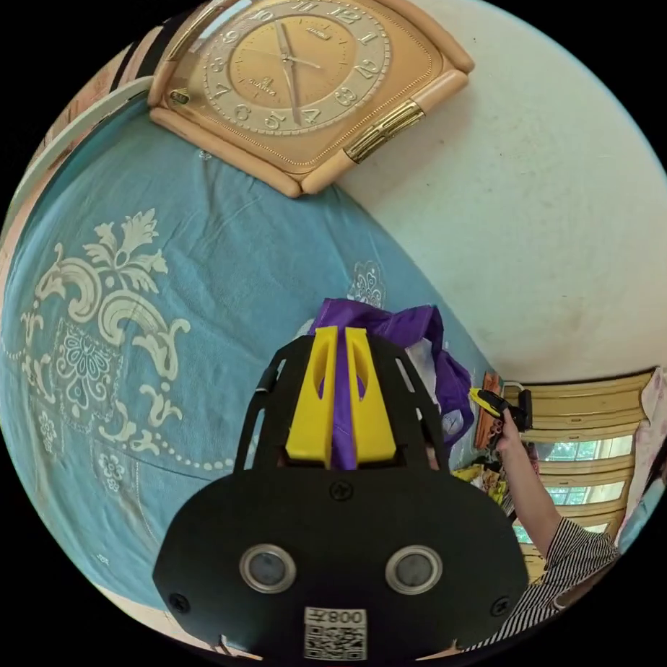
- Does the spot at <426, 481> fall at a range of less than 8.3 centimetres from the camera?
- yes
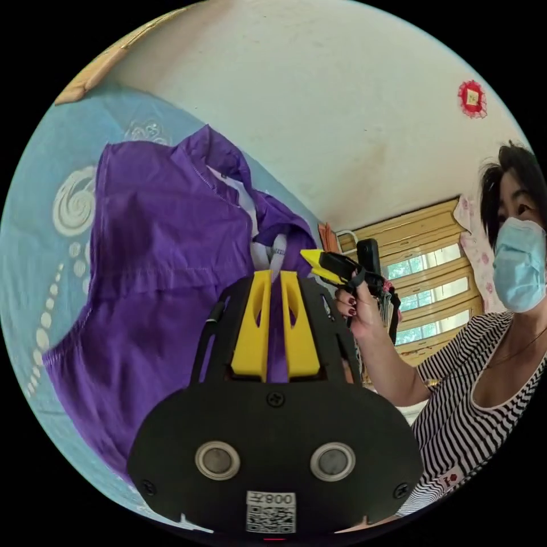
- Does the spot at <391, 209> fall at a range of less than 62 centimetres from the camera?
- no
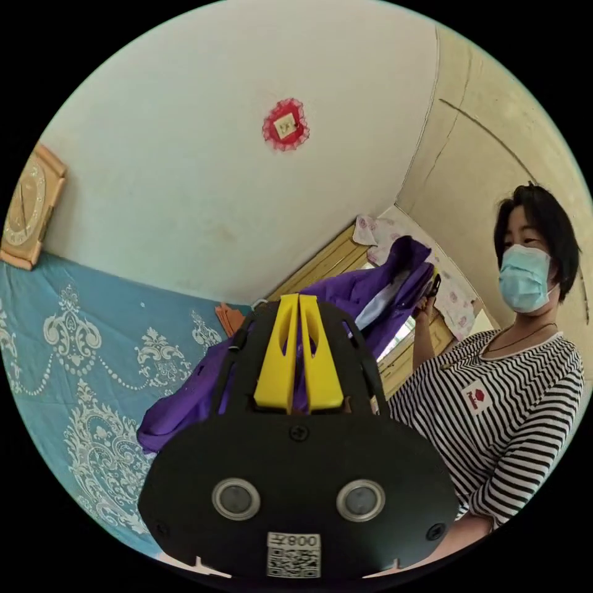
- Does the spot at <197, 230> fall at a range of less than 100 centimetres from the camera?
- yes
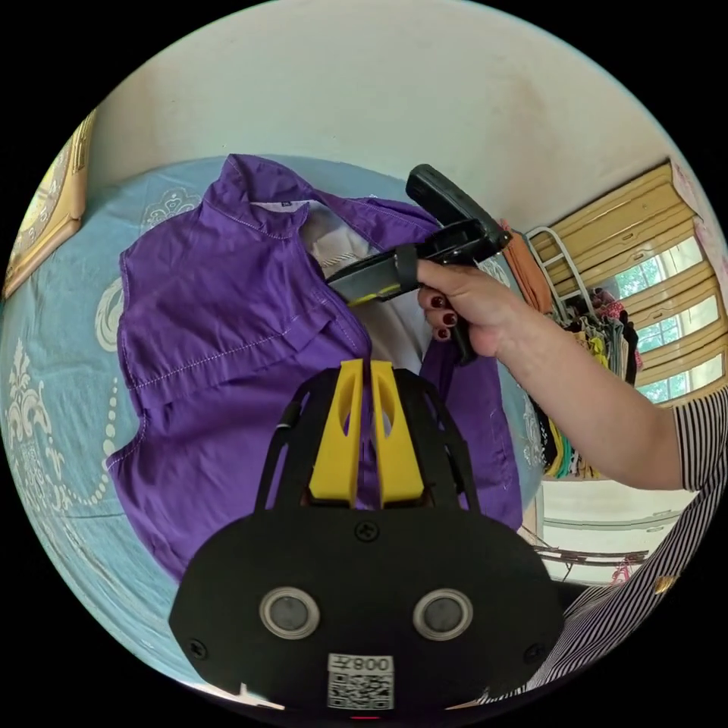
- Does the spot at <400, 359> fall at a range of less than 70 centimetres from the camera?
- yes
